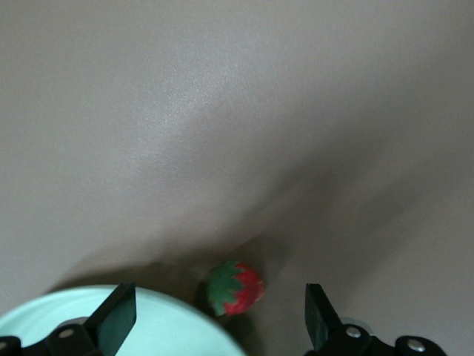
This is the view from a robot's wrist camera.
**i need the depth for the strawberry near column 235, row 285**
About 6.4 inches

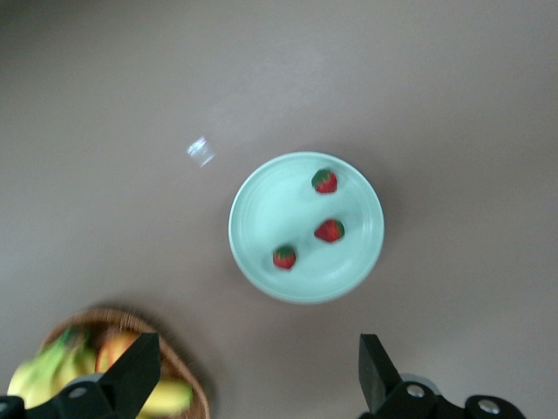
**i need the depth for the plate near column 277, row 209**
About 17.6 inches

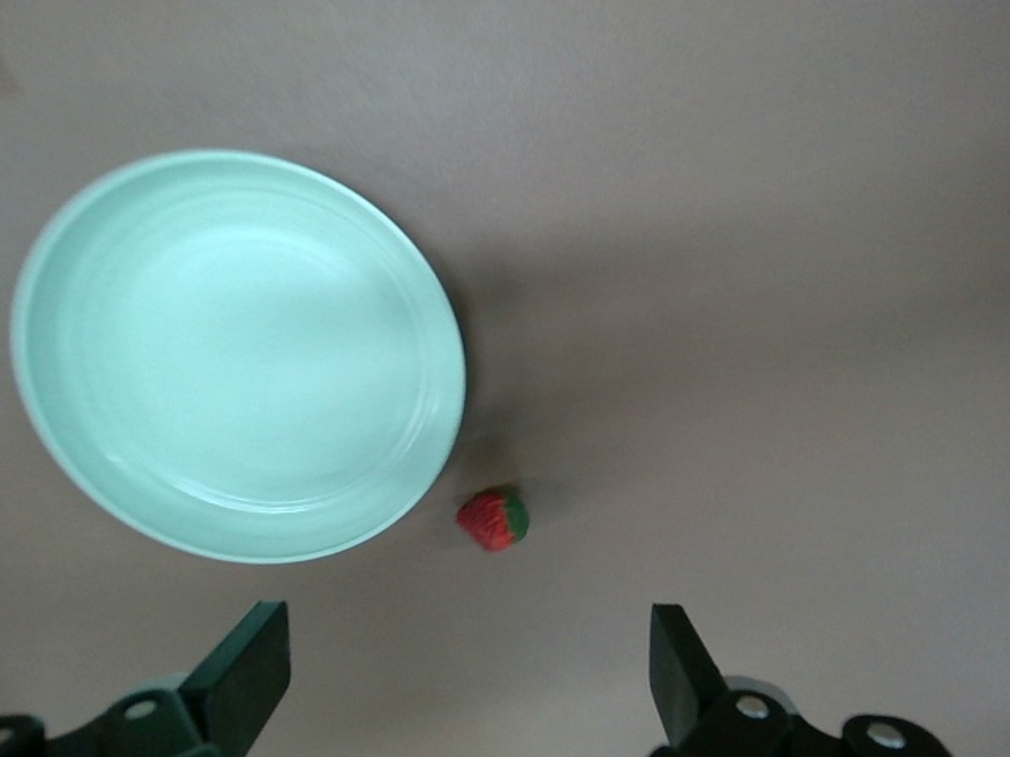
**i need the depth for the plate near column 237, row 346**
About 11.7 inches

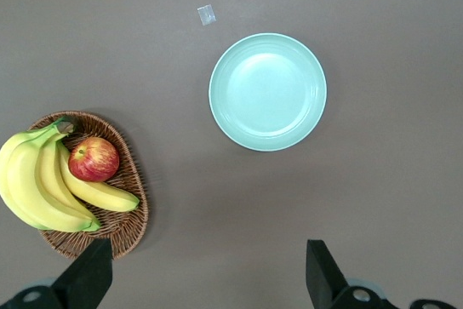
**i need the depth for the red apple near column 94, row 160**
About 20.6 inches

